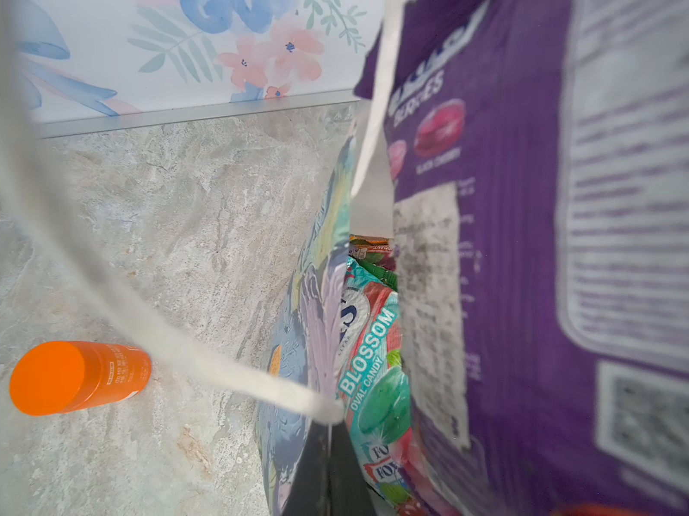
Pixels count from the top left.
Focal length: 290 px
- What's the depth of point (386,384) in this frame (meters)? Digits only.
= 0.195
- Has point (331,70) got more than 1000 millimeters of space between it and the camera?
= nope
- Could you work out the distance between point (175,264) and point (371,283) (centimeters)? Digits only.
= 26.2
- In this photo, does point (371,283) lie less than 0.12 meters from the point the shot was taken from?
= nope
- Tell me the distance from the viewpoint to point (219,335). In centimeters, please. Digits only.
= 33.3
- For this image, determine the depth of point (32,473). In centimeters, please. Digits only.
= 26.8
